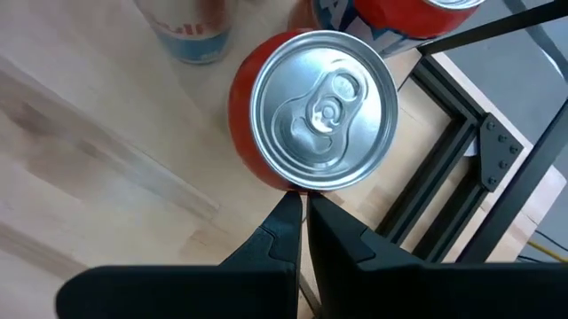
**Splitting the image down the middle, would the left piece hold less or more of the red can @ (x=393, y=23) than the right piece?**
less

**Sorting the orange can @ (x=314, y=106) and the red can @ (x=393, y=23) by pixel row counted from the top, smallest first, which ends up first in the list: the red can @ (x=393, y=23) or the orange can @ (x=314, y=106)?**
the red can

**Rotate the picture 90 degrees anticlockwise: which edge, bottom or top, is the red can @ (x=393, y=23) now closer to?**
top

